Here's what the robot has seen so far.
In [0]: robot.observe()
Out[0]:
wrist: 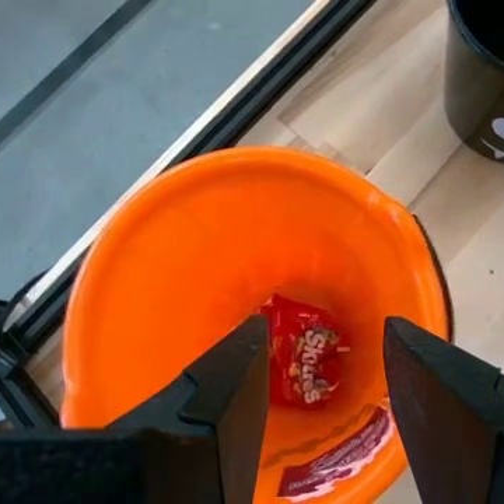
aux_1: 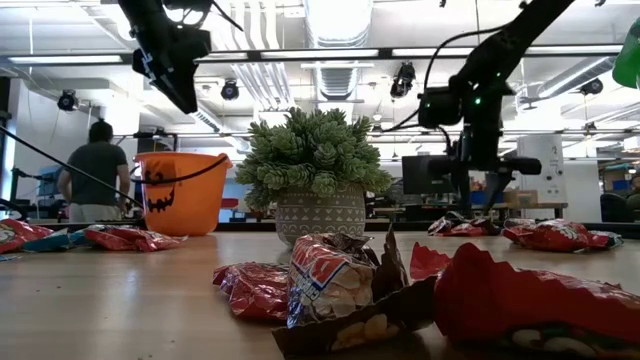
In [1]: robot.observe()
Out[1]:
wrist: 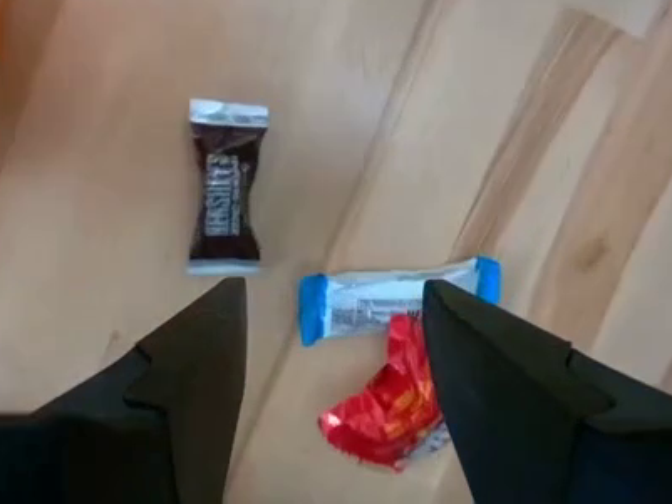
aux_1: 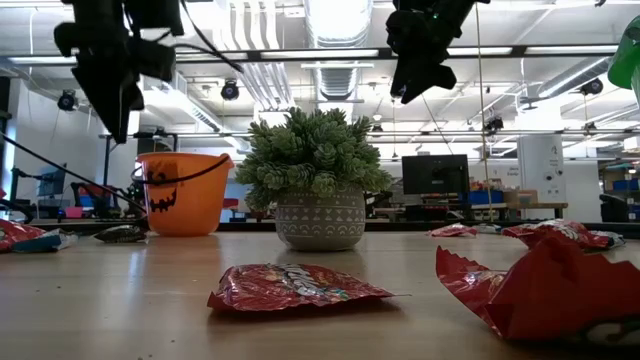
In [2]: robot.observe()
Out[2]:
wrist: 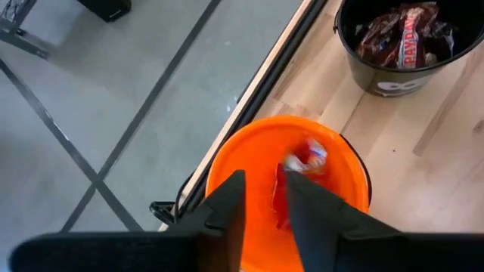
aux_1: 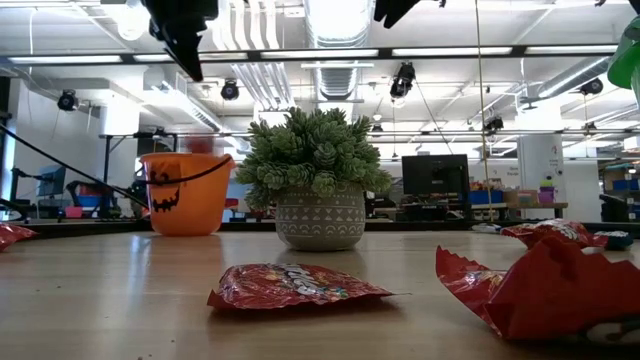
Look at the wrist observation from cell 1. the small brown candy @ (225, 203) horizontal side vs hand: left
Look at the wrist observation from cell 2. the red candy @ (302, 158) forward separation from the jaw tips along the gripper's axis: 18.8 cm
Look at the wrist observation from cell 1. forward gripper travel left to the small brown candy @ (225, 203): 11.1 cm
